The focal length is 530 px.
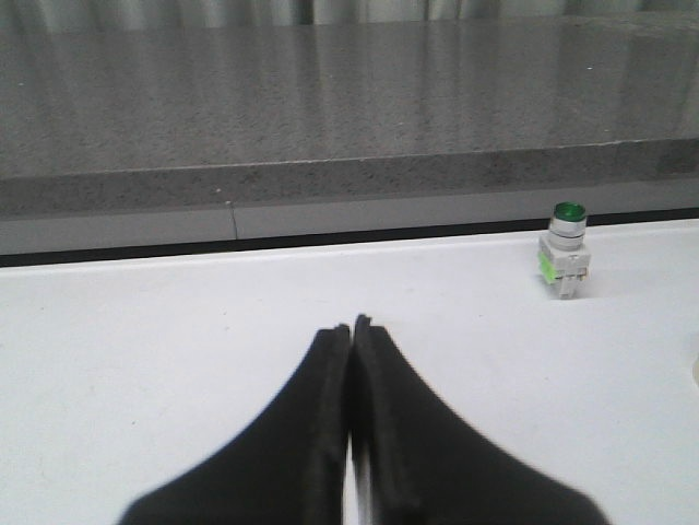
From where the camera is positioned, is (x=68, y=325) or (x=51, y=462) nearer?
(x=51, y=462)

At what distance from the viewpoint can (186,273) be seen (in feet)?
1.674

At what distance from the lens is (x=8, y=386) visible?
0.395m

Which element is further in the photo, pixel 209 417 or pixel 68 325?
pixel 68 325

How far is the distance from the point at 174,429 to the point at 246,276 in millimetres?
173

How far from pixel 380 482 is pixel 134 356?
396 mm

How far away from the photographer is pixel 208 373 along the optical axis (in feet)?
1.319

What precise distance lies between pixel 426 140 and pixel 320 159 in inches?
4.26

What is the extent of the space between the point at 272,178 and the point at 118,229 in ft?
0.528

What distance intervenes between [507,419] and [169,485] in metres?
0.337

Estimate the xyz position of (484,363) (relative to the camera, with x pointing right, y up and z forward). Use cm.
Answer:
(10.1, -9.4, 40.4)

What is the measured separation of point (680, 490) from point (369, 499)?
320 mm

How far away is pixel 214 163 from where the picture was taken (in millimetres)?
492

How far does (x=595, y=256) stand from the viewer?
0.517m

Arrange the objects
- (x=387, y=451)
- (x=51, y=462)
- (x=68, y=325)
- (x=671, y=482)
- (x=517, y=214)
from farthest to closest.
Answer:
(x=517, y=214) > (x=68, y=325) > (x=51, y=462) > (x=671, y=482) > (x=387, y=451)

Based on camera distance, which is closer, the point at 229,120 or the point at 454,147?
the point at 454,147

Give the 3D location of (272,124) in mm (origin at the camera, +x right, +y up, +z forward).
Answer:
(-83, 122, 574)

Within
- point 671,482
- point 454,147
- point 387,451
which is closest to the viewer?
point 387,451

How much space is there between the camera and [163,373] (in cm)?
40.3

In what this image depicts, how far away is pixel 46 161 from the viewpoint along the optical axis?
0.506 m

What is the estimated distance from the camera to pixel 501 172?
1.674 ft

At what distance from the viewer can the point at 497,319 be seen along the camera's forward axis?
1.458 feet

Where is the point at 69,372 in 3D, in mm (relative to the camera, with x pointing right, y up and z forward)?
(-211, -101, 405)
